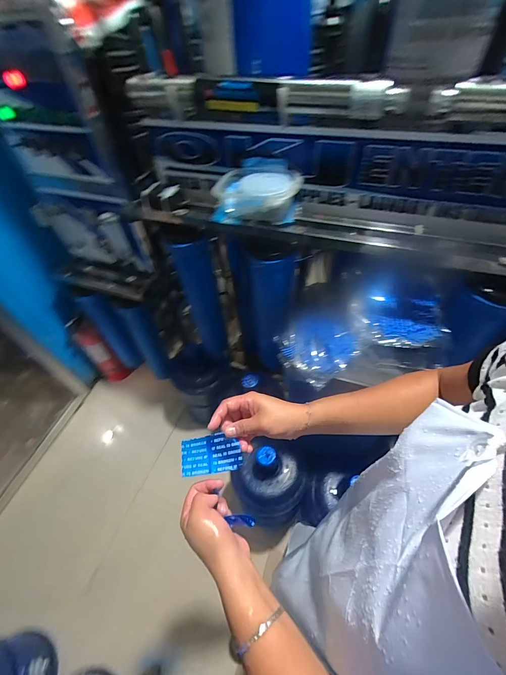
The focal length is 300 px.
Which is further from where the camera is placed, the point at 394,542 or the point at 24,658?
the point at 24,658

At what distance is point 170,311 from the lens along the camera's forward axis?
155.4 centimetres

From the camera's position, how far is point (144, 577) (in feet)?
3.78

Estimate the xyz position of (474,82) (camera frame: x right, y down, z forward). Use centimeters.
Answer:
(35.9, -41.3, 48.0)

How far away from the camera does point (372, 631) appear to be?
0.691 feet

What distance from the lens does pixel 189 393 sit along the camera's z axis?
1.19 metres

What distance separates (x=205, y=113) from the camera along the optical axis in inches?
24.55

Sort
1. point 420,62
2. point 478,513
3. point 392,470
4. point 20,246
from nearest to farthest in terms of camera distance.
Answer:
point 478,513
point 392,470
point 420,62
point 20,246

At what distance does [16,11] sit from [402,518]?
1.06 m

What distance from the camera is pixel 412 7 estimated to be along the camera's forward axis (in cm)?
49.2

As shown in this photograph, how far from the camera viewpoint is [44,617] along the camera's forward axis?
3.326 feet

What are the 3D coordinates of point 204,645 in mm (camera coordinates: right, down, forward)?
(-167, 1067, 1029)

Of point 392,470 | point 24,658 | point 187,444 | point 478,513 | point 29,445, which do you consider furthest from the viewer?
point 29,445

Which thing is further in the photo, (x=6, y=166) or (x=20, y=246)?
(x=20, y=246)

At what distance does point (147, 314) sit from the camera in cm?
118.1

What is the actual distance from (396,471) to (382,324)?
1.509ft

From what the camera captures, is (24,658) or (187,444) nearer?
(187,444)

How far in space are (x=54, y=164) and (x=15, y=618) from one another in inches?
57.14

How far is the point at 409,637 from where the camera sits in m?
0.18

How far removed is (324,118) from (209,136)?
25.8 cm

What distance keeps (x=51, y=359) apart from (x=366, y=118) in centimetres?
150.0

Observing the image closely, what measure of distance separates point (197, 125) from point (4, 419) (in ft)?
5.65

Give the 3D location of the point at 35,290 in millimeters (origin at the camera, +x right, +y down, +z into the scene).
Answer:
(-945, -203, 1287)
